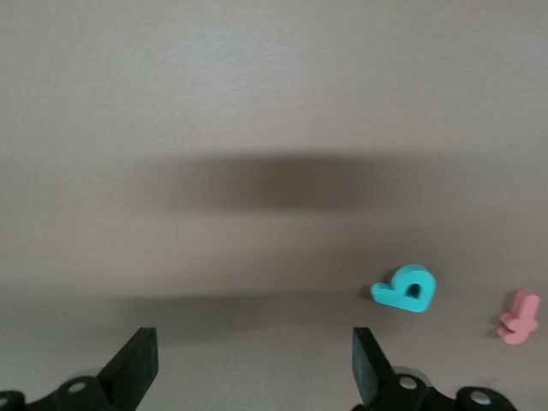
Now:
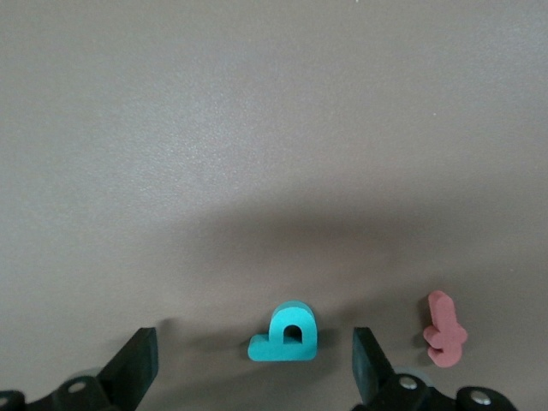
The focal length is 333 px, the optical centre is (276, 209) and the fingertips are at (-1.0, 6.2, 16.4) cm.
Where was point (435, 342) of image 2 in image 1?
[511, 325]
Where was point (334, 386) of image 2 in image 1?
[416, 337]
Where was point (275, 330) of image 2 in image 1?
[402, 284]
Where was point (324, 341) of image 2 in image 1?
[435, 302]
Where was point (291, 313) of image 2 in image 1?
[419, 275]
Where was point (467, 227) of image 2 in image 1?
out of view
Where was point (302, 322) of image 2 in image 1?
[425, 284]
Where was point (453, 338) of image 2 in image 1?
[525, 325]
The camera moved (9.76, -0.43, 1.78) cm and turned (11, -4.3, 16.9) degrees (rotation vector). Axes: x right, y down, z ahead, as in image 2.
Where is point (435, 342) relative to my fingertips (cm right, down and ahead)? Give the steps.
Match in image 1: (511, 325)
Lens distortion: small
Corrected for the turn = (511, 325) rotated by (-11, 4.3, -16.9) degrees = (607, 321)
Shift in x = 607 - 435 = 172 px
Pixels from centre = 607 - 276 = 331 px
Depth = (focal length * move right - pixels from centre * move ahead) / shift = (333 * 9.76 - 331 * 1.78) / 172 = (3250.08 - 589.18) / 172 = 2660.9 / 172 = 15.5 cm
Right of the camera = (x - centre x) * depth / focal length = (435 - 276) * 15.5 / 333 = 7.4 cm
Down from the camera = (y - centre y) * depth / focal length = (342 - 209) * 15.5 / 333 = 6.2 cm
Offset = (right, down, depth) - fingertips = (7.4, 6.2, 15.5) - (-1.0, 6.2, 16.4) = (8.4, 0.0, -0.9) cm
Between the fingers? no
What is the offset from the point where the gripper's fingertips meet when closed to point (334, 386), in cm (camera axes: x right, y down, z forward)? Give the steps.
Match in image 1: (416, 337)
Lens distortion: small
Corrected for the turn = (416, 337) rotated by (-11, 4.3, -16.9) degrees = (506, 365)
Shift in x = 506 - 334 = 172 px
Pixels from centre = 506 - 276 = 230 px
Depth = (focal length * move right - pixels from centre * move ahead) / shift = (333 * 9.76 - 230 * 1.78) / 172 = (3250.08 - 409.4) / 172 = 2840.68 / 172 = 16.5 cm
Right of the camera = (x - centre x) * depth / focal length = (334 - 276) * 16.5 / 333 = 2.9 cm
Down from the camera = (y - centre y) * depth / focal length = (386 - 209) * 16.5 / 333 = 8.8 cm
Offset = (right, down, depth) - fingertips = (2.9, 8.8, 16.5) - (-1.0, 6.2, 16.4) = (3.9, 2.6, 0.1) cm
Between the fingers? no
